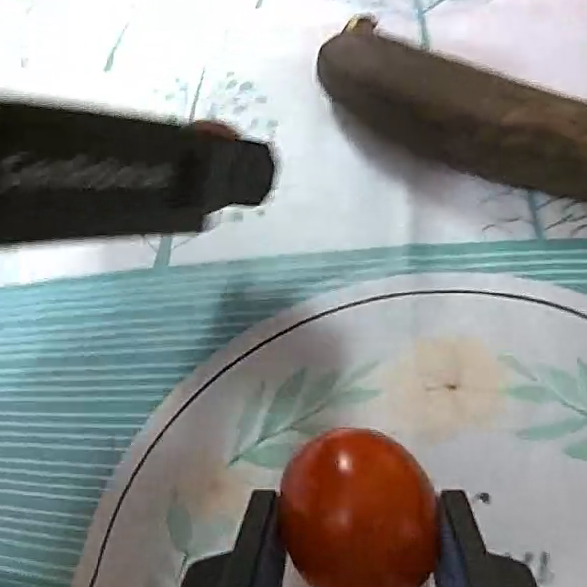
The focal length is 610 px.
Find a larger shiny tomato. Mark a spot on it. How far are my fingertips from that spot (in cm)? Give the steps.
Where the fingertips would meet: pixel (362, 517), depth: about 12.9 cm
Larger shiny tomato: pixel (356, 506), depth: about 10.5 cm
Ahead = object depth - fingertip depth = 10.5 - 12.9 = -2.4 cm
Right of the fingertips: about -0.1 cm
Down from the fingertips: about -0.9 cm
Total distance = sqrt(ahead^2 + right^2 + down^2) = sqrt((-2.4)^2 + (-0.1)^2 + (-0.9)^2) = 2.6 cm
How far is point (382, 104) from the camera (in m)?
0.186
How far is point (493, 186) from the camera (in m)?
0.191
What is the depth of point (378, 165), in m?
0.203
